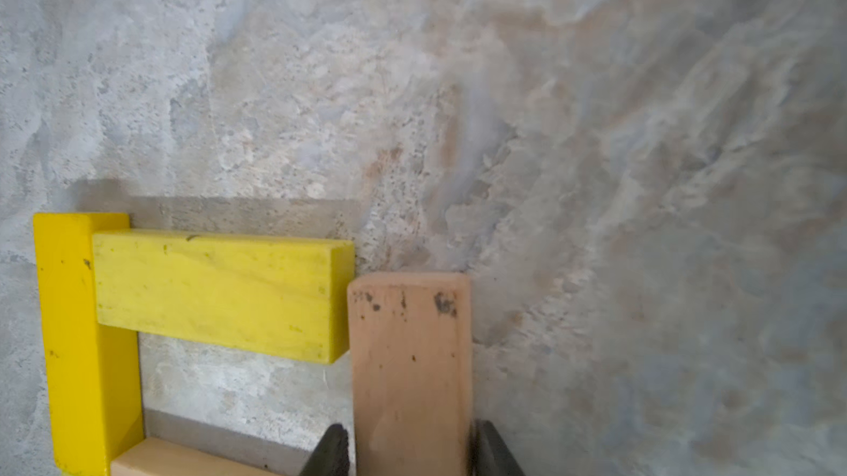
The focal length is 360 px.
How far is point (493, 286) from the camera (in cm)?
9.3
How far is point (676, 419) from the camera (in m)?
0.08
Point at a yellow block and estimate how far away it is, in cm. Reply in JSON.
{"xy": [247, 292], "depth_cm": 10.1}
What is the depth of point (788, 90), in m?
0.07
